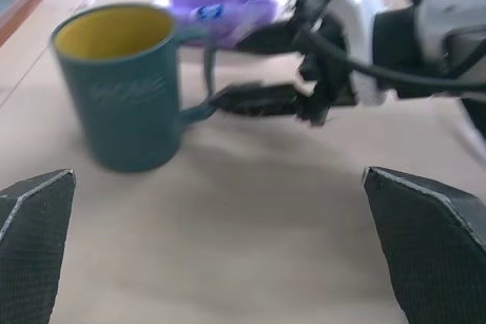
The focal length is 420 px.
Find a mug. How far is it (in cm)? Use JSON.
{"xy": [143, 114], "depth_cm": 28.3}
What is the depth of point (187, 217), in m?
0.287
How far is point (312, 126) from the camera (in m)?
0.342
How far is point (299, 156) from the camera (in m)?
0.318
